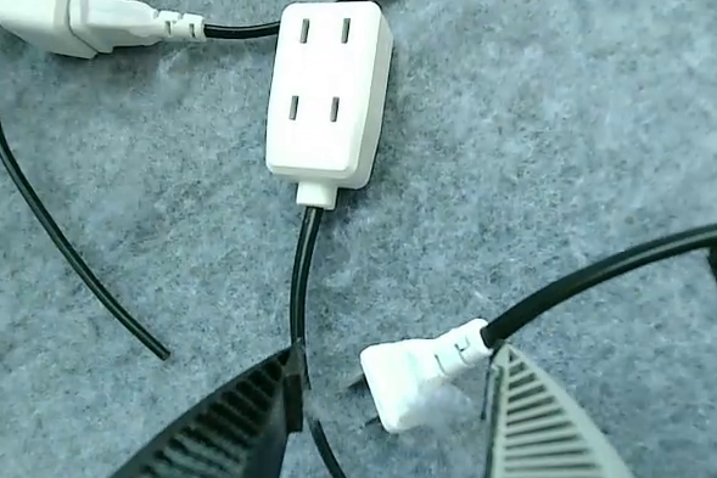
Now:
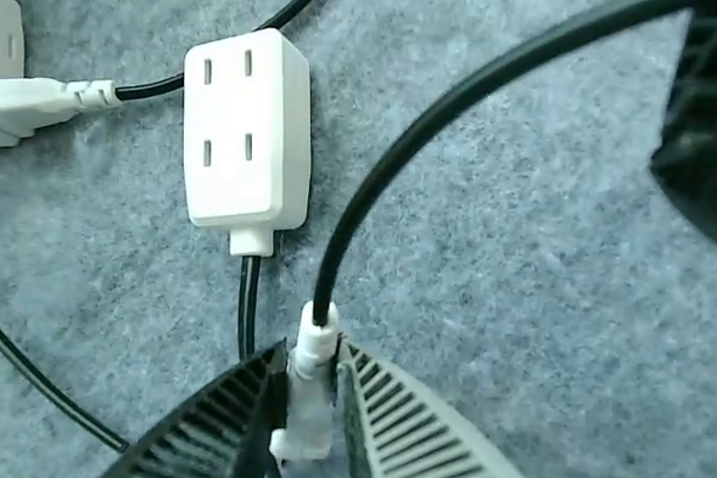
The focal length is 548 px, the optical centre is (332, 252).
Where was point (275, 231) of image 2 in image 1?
[339, 188]
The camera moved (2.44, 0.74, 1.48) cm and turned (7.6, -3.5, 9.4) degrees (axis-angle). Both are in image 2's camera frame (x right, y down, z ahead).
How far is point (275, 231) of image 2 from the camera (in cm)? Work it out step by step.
Match in image 1: (339, 188)
Lens distortion: small
Without the rotation = (339, 188) rotated by (-7.6, 3.5, -9.4) degrees = (368, 258)
Parallax in x = 368 - 275 = 93 px
Pixels from centre = 368 - 332 = 36 px
Depth = (focal length * move right - pixels from centre * move ahead) / parallax = (548 * 2.44 - 36 * 1.48) / 93 = (1337.12 - 53.28) / 93 = 1283.84 / 93 = 13.8 cm
